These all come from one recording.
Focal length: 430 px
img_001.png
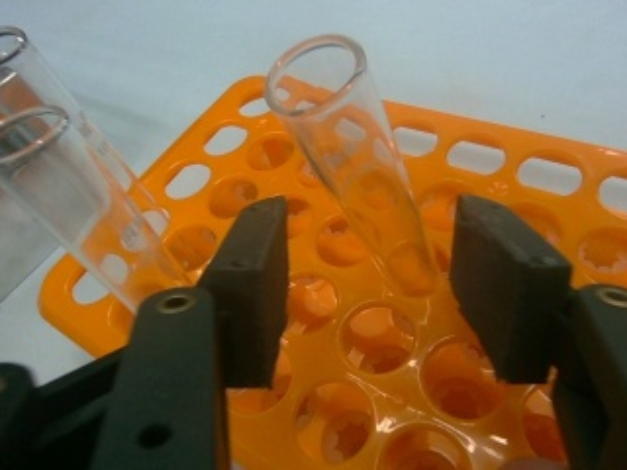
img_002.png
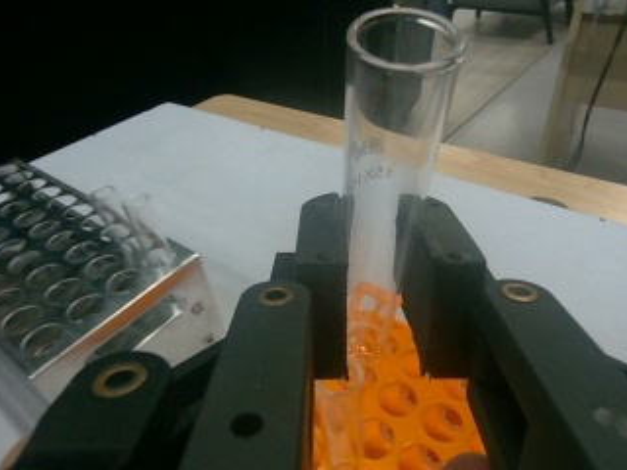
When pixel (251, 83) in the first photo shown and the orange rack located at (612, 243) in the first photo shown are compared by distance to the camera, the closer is the orange rack located at (612, 243) in the first photo shown.
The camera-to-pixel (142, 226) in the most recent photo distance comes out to 24.5 cm.
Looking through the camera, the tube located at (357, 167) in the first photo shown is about 6.6 cm away.
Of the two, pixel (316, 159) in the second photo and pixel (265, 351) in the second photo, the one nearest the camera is pixel (265, 351) in the second photo.
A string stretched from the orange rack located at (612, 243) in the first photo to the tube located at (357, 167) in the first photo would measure 8.1 cm.
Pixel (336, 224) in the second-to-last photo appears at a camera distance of 13.0 cm.
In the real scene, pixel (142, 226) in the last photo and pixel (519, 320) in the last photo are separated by 22.1 cm, point to point.
